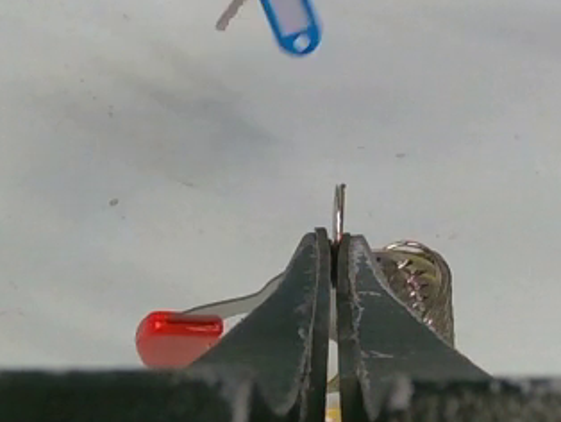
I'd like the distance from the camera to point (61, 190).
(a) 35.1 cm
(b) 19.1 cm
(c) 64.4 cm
a

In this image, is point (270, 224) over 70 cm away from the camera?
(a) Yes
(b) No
b

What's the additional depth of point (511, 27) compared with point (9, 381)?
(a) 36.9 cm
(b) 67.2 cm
a

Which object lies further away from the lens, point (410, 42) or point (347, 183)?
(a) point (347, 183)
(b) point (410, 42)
b

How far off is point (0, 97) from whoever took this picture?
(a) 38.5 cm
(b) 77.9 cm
a

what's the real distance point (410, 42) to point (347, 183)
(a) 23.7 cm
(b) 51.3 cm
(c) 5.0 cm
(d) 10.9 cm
d

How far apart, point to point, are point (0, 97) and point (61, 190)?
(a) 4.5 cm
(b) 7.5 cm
b

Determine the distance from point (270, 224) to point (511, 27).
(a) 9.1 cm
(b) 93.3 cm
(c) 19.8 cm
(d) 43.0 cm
c

